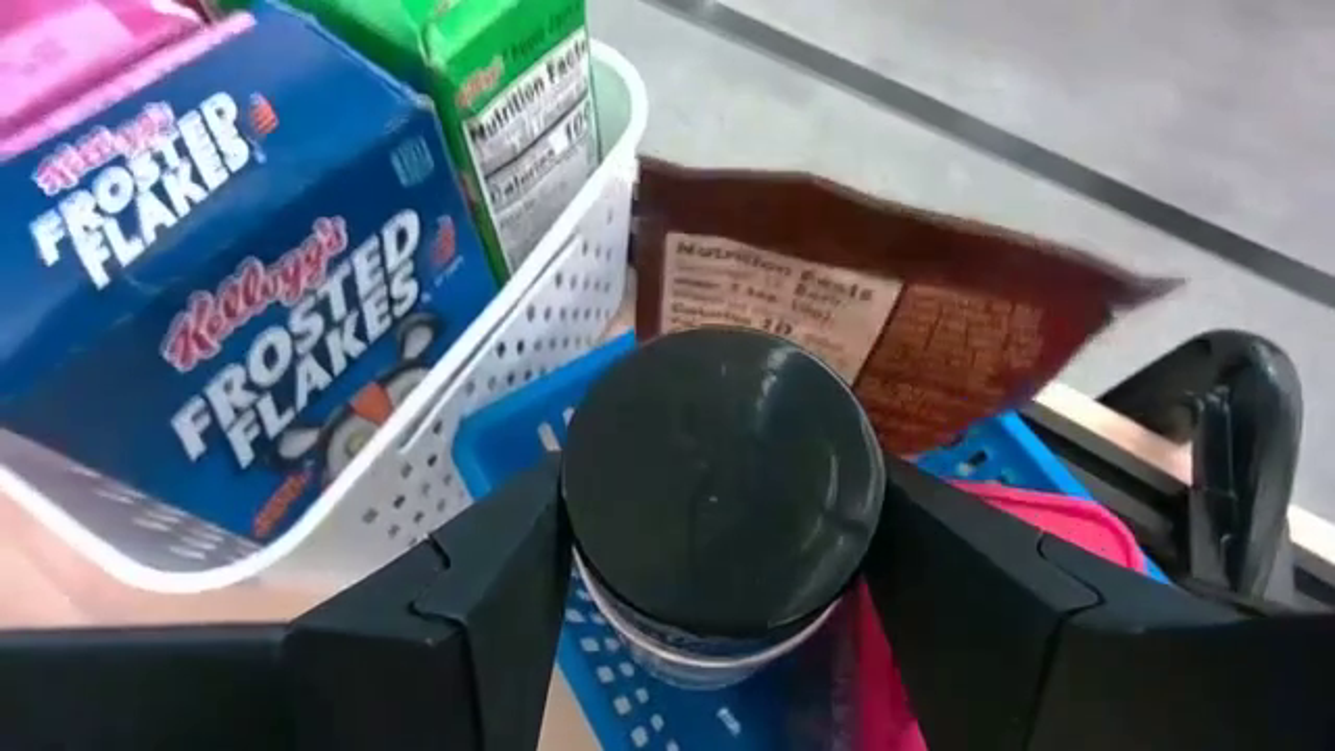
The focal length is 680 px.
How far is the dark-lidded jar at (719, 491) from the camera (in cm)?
8.6
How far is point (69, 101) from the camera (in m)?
0.102
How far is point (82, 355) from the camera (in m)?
0.087
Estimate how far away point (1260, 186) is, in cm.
133.9
